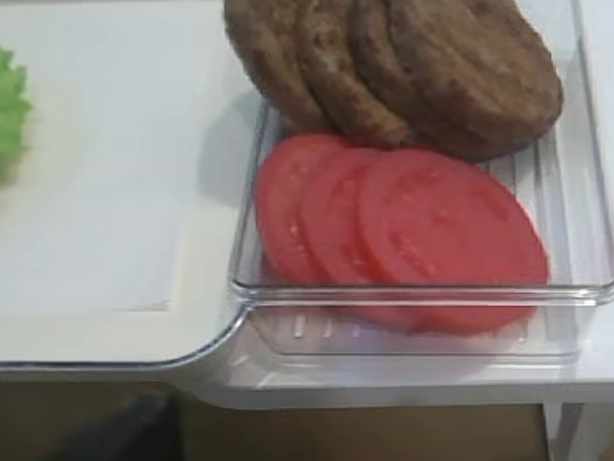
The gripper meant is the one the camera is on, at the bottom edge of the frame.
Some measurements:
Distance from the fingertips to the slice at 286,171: 7.6 in.
